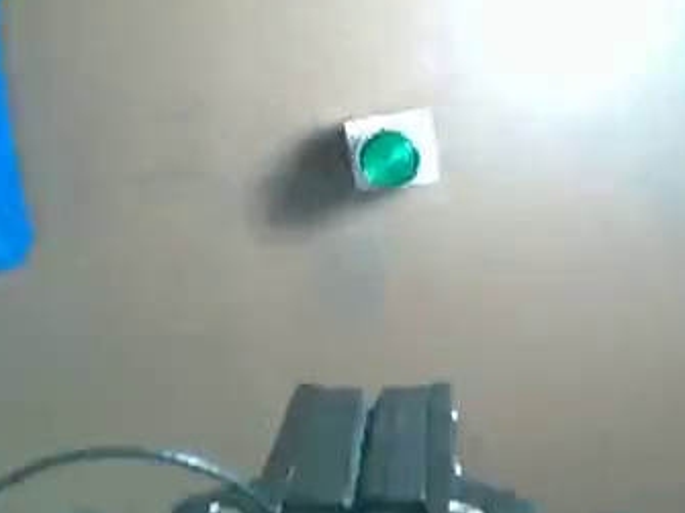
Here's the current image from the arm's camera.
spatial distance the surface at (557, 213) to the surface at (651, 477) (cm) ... 15.0
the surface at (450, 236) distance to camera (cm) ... 38.6
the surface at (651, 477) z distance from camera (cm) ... 40.8
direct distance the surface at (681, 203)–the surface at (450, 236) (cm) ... 11.4
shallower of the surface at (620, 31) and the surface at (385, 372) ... surface at (620, 31)
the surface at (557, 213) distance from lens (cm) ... 37.9
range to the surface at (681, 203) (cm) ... 37.2
